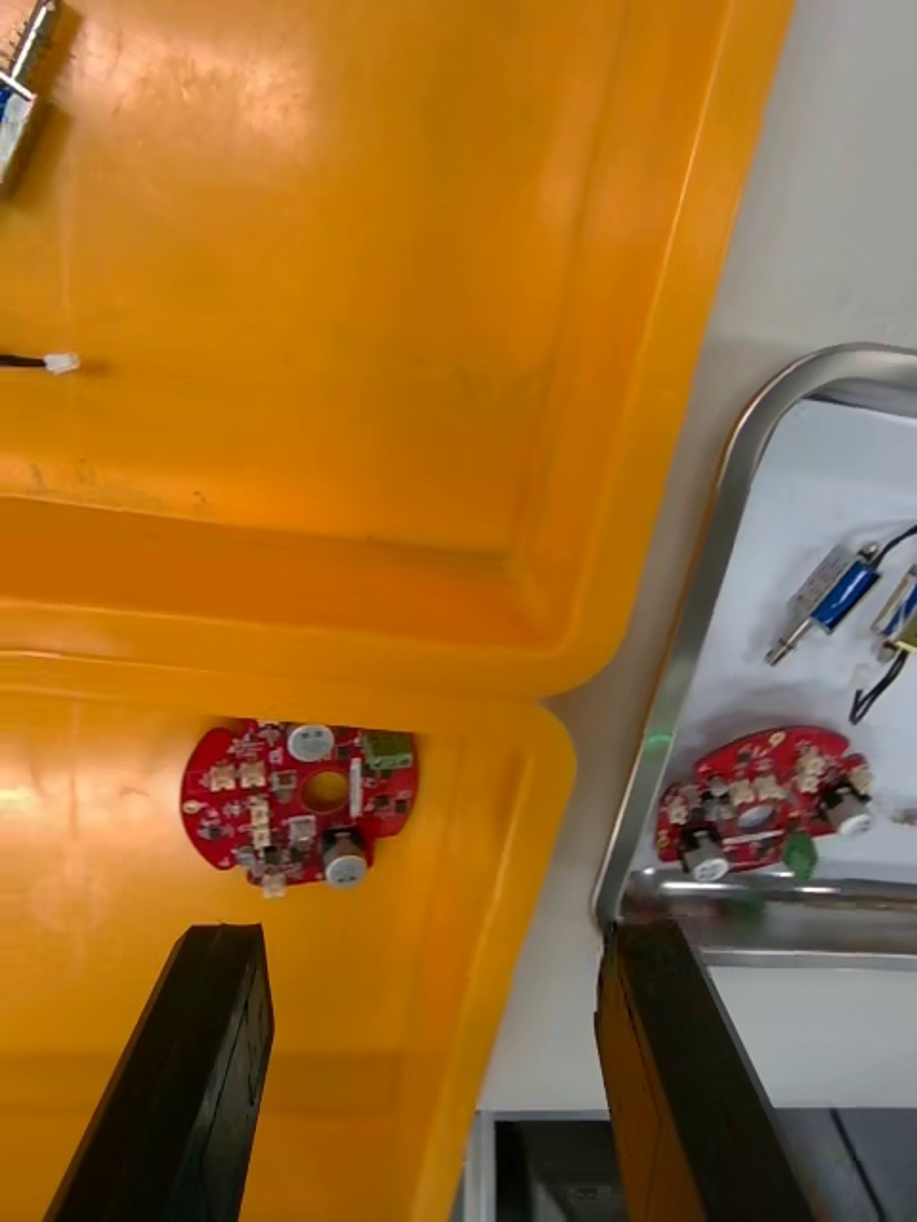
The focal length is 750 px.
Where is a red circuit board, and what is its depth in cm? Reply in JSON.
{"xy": [753, 795], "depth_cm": 30.8}
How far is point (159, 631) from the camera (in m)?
0.200
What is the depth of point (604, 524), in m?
0.201
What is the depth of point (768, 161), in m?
0.233
